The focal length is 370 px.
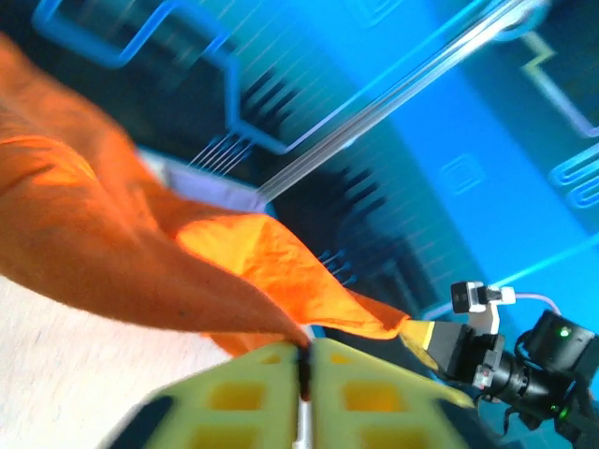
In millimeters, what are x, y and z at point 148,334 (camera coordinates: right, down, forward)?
(-223, 163, 534)

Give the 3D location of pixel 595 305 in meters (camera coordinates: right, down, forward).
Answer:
(0.537, 0.148, 0.654)

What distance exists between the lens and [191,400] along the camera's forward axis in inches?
2.44

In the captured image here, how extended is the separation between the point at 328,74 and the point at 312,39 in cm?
10.4

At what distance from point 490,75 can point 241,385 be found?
36.34 inches

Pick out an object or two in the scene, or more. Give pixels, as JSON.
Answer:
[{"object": "orange cloth", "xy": [141, 263]}]

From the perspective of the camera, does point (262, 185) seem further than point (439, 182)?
Yes

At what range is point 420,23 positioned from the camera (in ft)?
2.462

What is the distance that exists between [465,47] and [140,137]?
73.9 centimetres

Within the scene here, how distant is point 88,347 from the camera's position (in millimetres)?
456

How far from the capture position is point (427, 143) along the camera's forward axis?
86.0cm

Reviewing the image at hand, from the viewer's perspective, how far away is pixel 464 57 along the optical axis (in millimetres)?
833

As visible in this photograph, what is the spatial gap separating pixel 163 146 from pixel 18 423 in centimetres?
54.8

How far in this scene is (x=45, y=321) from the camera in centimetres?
43.4

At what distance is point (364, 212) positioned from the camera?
925 mm

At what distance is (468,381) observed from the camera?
1.318 feet

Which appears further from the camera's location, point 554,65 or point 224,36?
point 554,65

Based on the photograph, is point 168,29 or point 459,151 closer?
point 168,29
